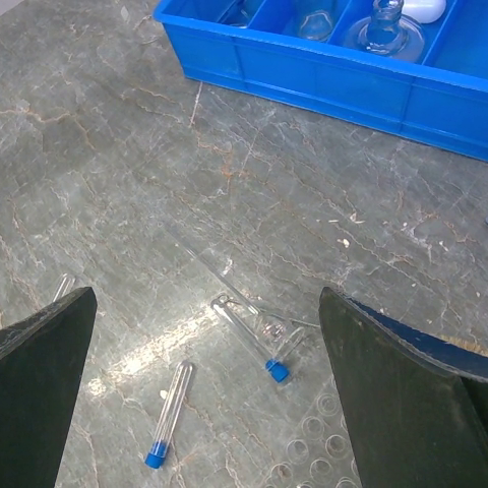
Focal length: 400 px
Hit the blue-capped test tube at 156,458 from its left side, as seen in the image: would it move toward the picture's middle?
yes
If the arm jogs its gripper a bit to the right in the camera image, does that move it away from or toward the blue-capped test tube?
away from
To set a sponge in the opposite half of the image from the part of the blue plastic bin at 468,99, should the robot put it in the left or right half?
left
